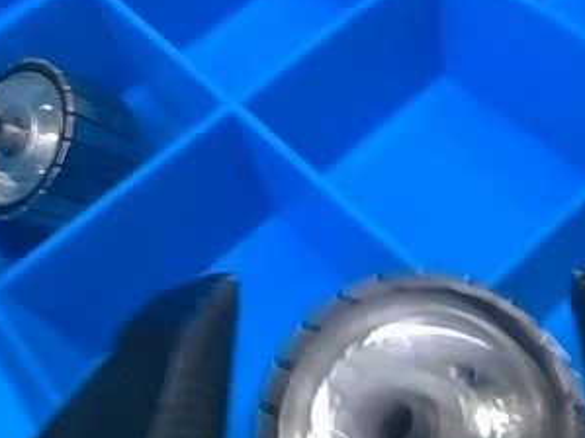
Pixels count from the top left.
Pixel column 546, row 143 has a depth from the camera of 15.8 centimeters.
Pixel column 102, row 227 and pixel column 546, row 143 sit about 9.0 centimeters from each other.
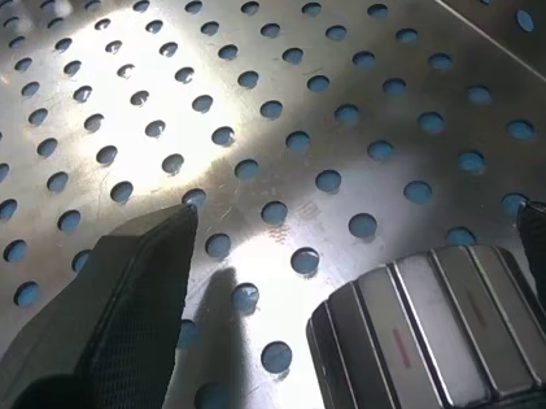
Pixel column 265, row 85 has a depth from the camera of 14.8 centimeters.
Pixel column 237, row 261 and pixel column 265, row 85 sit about 5.6 centimeters from each other.
